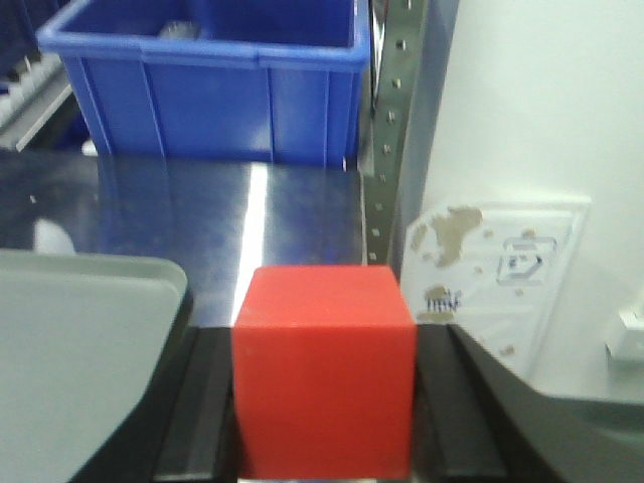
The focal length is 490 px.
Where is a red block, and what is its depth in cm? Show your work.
Location: (325, 334)
Opposite edges: (234, 372), (413, 372)
Span in the image = 413 - 234 = 179 px
True span ≈ 3.3 cm
Distance = focal length · true span / span in the image = 490 · 3.3 / 179 = 9.0 cm
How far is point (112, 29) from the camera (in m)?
0.627
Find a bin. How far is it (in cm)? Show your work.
Location: (263, 88)
Opposite edges: (71, 83), (360, 83)
Span in the image = 360 - 71 = 289 px
True span ≈ 31.0 cm
Distance = focal length · true span / span in the image = 490 · 31.0 / 289 = 52.6 cm
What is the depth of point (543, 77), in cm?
71.3
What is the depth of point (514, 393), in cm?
8.2
